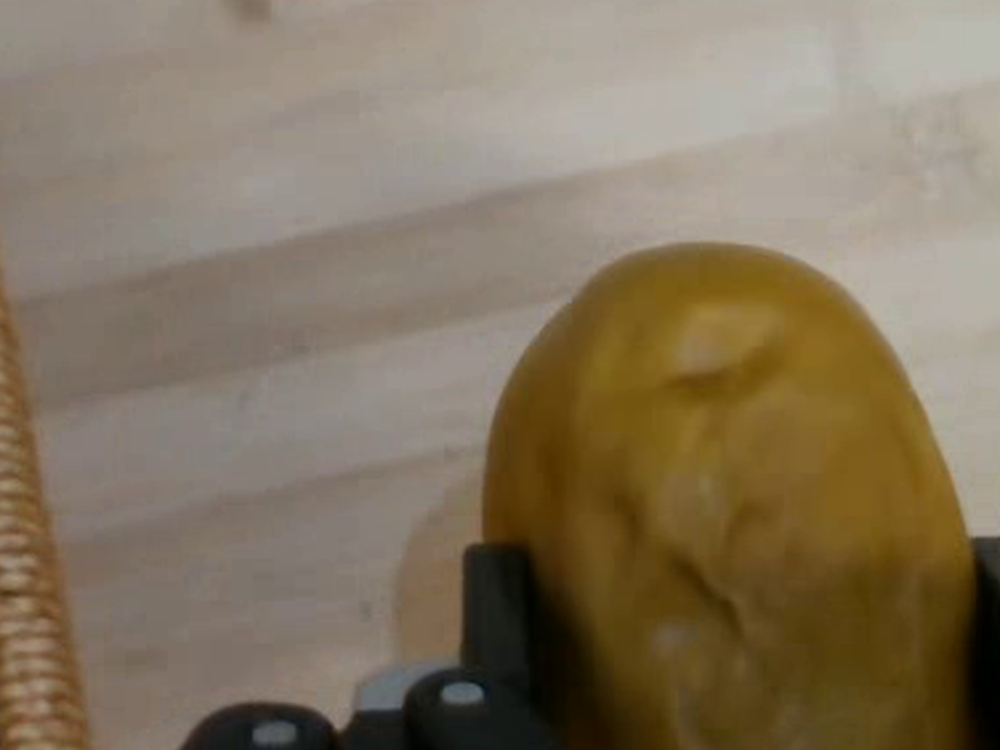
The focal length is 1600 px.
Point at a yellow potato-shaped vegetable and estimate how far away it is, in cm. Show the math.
Pixel: (719, 477)
Edges: (539, 587), (967, 542)
Size in pixels = √((967 - 539)² + (587 - 542)²) = 430 px
True size ≈ 4.6 cm
Depth = focal length · true size / size in pixels = 1600 · 4.6 / 430 = 17.1 cm
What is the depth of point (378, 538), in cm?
28.7
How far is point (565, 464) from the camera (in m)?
0.17
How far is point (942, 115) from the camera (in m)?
0.31
